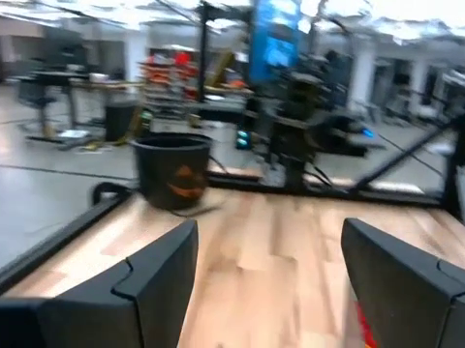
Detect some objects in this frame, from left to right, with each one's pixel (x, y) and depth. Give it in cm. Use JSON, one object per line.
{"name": "black office chair", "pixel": [31, 94], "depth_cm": 374.4}
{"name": "black desk", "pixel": [34, 89], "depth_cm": 372.4}
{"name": "black bin", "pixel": [118, 115], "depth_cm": 399.1}
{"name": "black pumpkin bucket", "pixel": [171, 167], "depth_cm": 59.6}
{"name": "red object", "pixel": [181, 58], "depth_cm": 488.7}
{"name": "black desk", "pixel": [219, 111], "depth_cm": 126.5}

